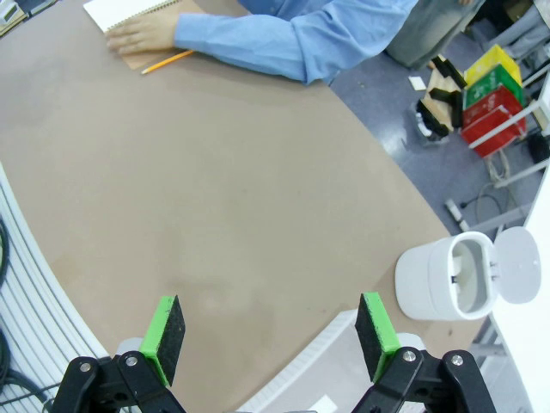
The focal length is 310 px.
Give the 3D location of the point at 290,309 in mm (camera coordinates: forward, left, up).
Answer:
(456, -23, -145)

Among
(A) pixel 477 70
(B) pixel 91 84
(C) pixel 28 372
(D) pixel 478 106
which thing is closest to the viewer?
(C) pixel 28 372

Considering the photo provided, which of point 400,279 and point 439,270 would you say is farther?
point 400,279

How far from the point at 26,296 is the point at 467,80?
290.0 cm

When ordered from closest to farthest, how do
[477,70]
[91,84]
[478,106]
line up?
[91,84], [478,106], [477,70]

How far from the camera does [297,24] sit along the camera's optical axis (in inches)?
19.25

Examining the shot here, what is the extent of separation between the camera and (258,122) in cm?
52.5

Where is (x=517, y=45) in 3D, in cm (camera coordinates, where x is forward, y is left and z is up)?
(200.4, -232.4, 160.4)

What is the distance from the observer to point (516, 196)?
6.381 feet

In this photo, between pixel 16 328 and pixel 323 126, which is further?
pixel 323 126

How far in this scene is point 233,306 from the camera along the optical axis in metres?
0.437

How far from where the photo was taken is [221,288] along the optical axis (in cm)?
44.0

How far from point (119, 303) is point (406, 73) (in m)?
2.221

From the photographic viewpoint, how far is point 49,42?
46.9 centimetres

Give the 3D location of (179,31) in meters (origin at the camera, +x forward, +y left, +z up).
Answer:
(0.469, 0.169, 0.320)

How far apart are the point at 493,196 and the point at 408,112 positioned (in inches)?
34.73

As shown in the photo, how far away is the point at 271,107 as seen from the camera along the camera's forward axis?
1.775ft

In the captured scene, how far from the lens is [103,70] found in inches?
19.04

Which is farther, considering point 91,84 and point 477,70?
point 477,70

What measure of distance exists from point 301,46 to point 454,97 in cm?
196.1

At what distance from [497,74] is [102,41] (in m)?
2.433

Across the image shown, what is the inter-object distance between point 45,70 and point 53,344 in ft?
1.660

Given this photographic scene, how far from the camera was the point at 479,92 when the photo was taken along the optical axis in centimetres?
185.9
